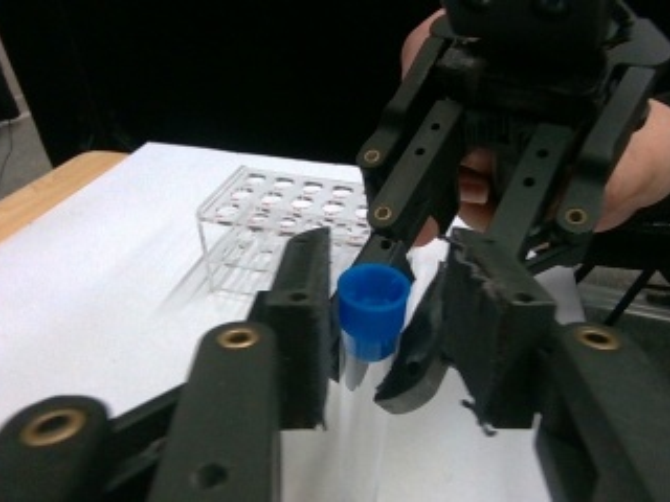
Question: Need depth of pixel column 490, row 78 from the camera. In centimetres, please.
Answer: The distance from the camera to pixel column 490, row 78 is 14.5 centimetres.

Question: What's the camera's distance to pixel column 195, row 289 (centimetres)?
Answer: The z-distance from the camera to pixel column 195, row 289 is 36.3 centimetres.

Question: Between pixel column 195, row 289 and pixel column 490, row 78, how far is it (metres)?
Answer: Between pixel column 490, row 78 and pixel column 195, row 289, the distance is 0.285 metres.

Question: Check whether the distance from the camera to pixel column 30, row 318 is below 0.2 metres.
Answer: No

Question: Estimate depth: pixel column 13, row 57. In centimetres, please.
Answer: The z-distance from the camera to pixel column 13, row 57 is 120.2 centimetres.

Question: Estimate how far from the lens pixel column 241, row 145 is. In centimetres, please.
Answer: The camera sees pixel column 241, row 145 at a depth of 120.4 centimetres.

